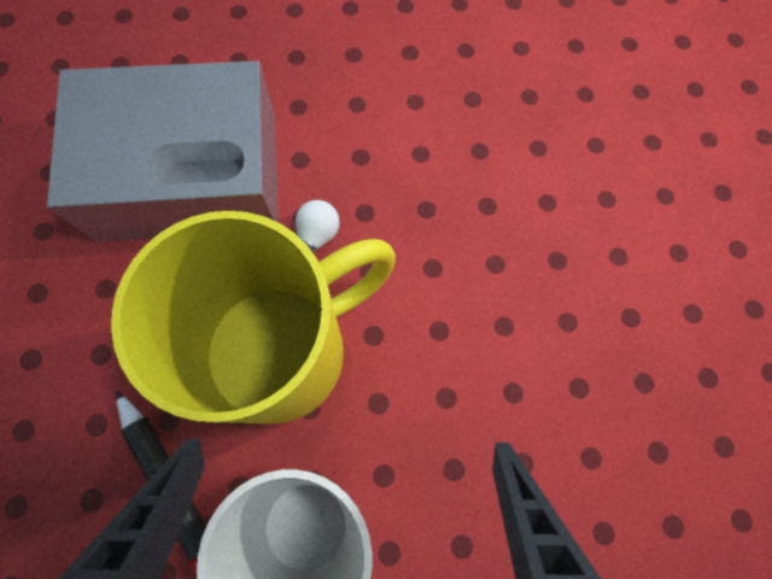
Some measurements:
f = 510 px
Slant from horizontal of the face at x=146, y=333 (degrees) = 90
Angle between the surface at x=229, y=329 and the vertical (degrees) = 90
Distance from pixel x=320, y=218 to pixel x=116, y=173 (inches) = 4.2
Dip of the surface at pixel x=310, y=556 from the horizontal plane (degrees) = 0
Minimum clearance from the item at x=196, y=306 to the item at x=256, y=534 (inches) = 0.8
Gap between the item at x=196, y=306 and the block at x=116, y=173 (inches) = 1.4
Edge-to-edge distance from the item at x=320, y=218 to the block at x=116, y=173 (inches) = 0.5
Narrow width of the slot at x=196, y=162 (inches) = 0.9
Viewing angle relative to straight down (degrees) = 15
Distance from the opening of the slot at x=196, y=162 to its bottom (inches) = 0.8
